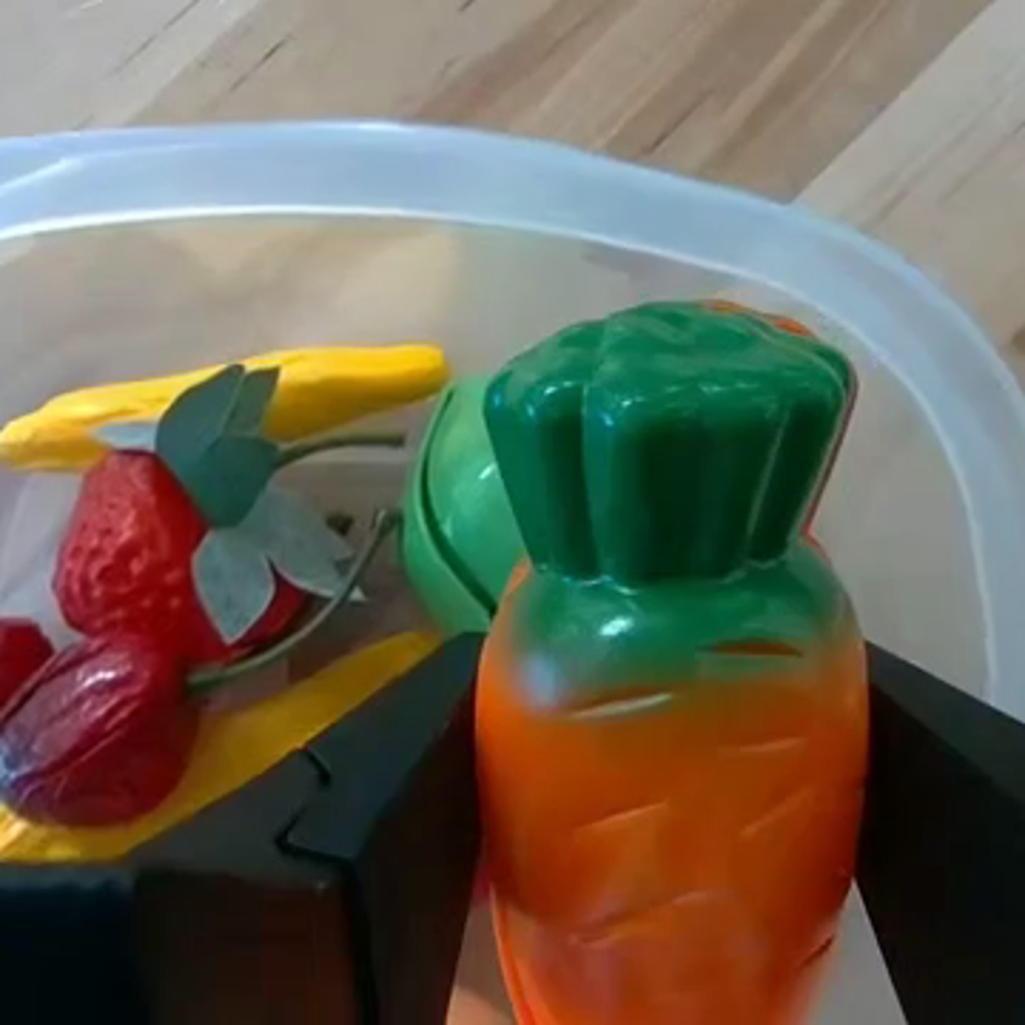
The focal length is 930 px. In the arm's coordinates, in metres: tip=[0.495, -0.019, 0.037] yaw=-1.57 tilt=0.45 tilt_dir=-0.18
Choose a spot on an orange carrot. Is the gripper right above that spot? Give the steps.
Orange carrot: pixel (664, 724)
Going straight down, the gripper lands at: (673, 682)
Error right in the picture ≈ -0.007 m
Error up in the picture ≈ -0.001 m
Picture right, in the arm's axes = (cos(yaw), sin(yaw)) = (cos(-1.57), sin(-1.57)) = (0.001, -1.000)
Picture up, in the arm's axes = (-sin(yaw), cos(yaw)) = (1.000, 0.001)
Move = error right × picture right + error up × picture up = -0.007 × (0.001, -1.000) + (-0.001) × (1.000, 0.001) = (-0.001, 0.007) m
New position = tip + move = (0.495, -0.019) + (-0.001, 0.007) = (0.494, -0.012) m
Length of the move = √((-0.001)² + 0.007²) = 0.007 m
Lined up (within 0.02 m)? 0.007 < 0.02, so yes
